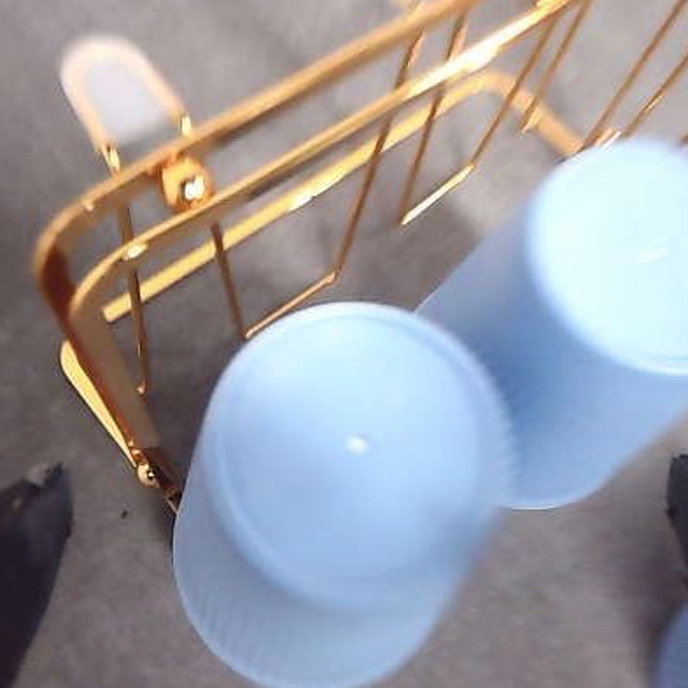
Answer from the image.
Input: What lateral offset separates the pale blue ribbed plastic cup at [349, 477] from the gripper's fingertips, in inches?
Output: 0.2 inches to the left
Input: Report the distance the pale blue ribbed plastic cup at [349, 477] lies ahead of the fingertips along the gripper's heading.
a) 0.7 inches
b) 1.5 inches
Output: a
